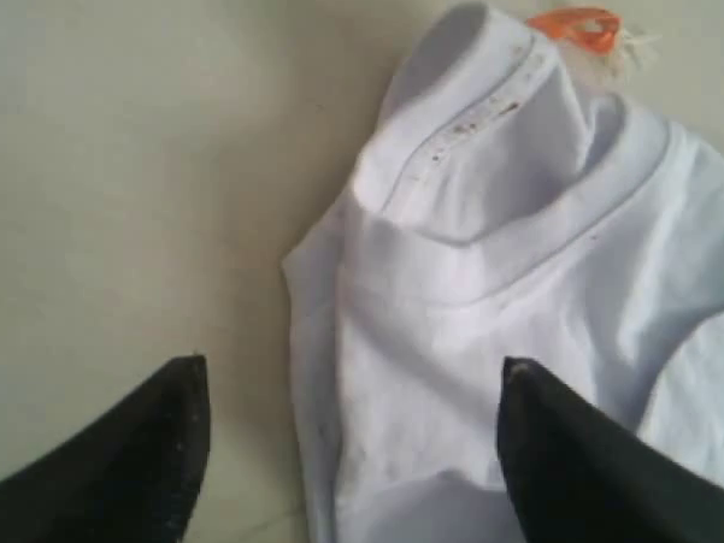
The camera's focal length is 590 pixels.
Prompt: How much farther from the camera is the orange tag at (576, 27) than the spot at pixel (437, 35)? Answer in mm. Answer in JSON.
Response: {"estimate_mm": 45}

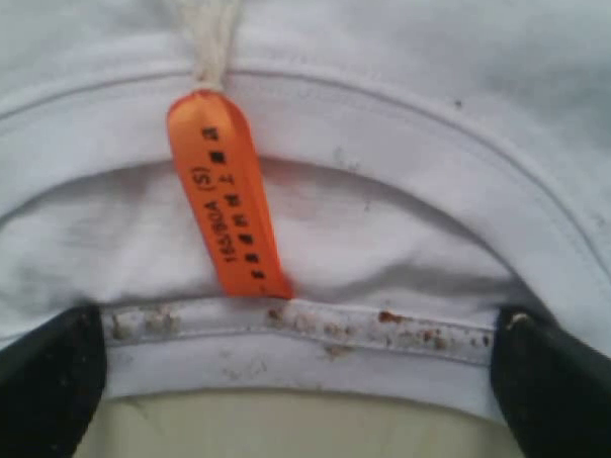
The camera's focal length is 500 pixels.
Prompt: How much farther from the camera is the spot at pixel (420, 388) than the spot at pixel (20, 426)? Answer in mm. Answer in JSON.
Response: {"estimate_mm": 36}

